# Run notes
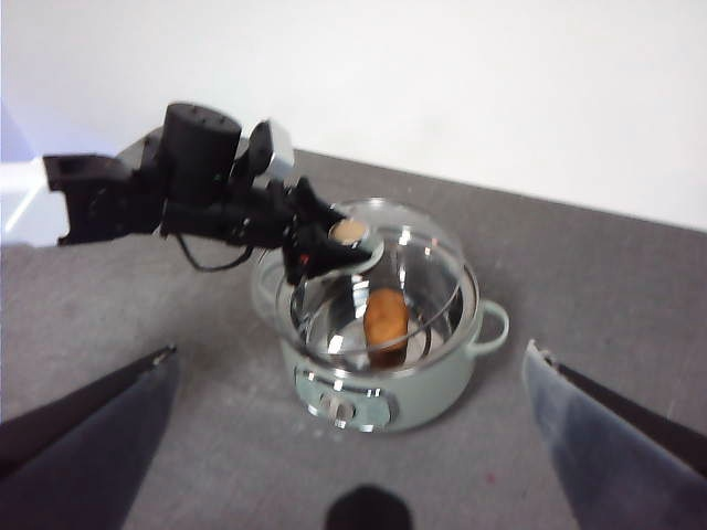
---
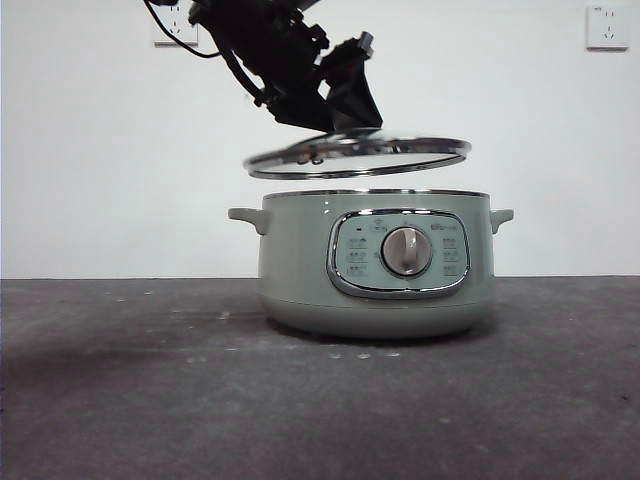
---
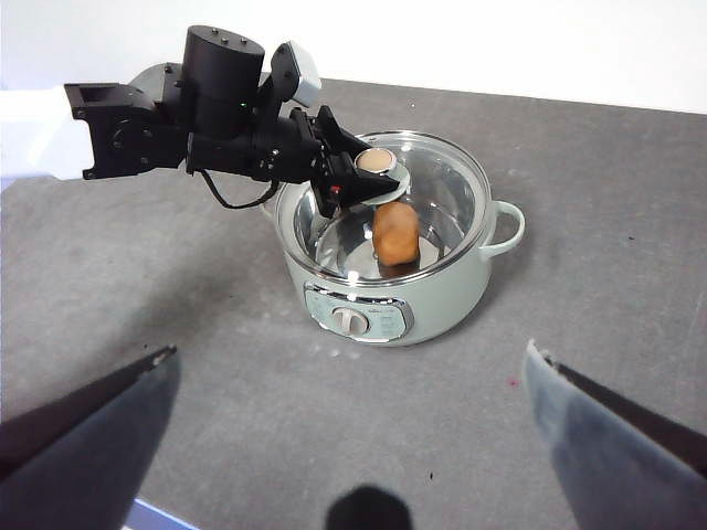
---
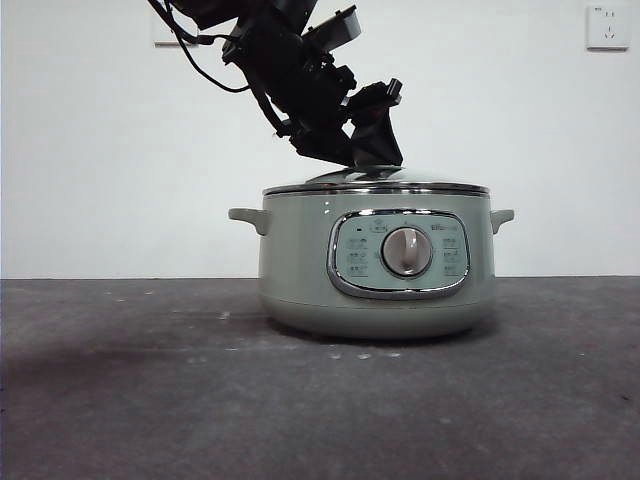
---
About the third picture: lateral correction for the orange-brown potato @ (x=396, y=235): right
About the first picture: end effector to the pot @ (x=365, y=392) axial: 31.2 centimeters
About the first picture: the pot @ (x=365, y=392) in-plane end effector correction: 0.4 centimeters to the right and 23.5 centimeters down
